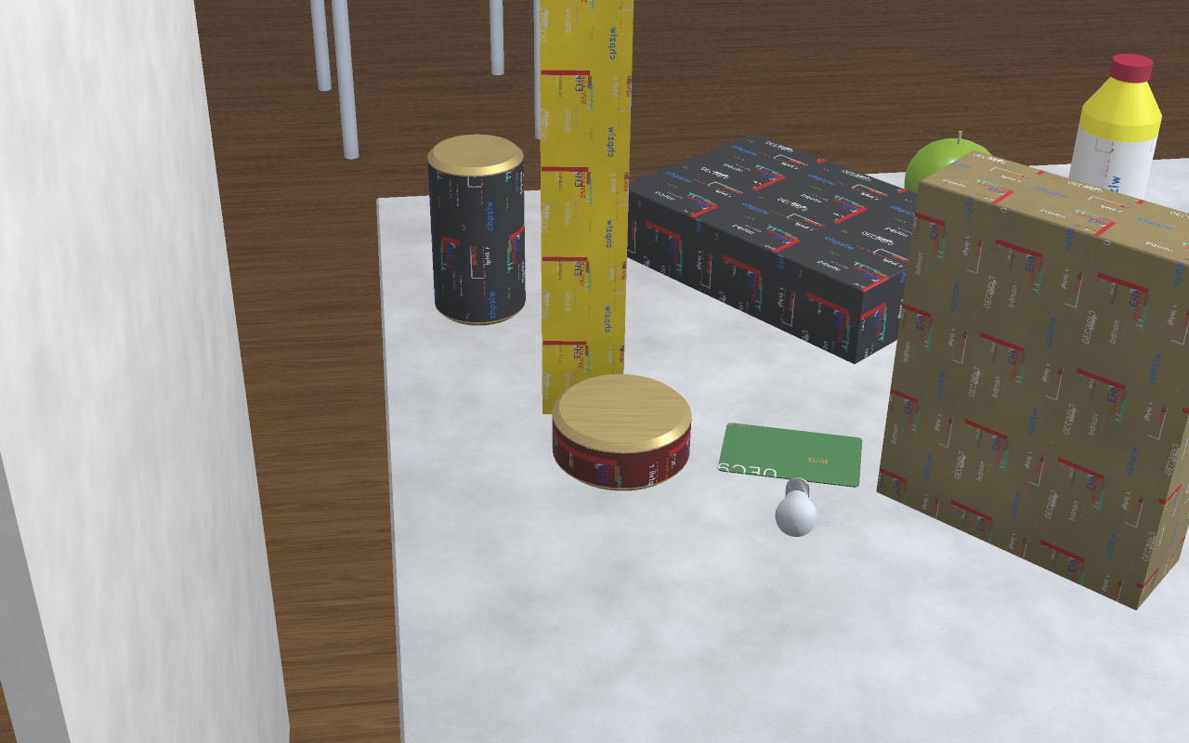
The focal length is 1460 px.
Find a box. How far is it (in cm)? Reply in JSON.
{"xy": [1045, 373], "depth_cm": 76.8}
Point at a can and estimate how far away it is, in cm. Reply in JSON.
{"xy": [477, 228], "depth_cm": 100.1}
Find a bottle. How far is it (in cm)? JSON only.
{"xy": [1118, 130], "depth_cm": 113.4}
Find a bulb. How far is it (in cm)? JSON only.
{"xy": [796, 509], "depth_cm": 82.7}
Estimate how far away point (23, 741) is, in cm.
58.2
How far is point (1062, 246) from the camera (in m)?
0.732
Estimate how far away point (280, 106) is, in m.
3.046
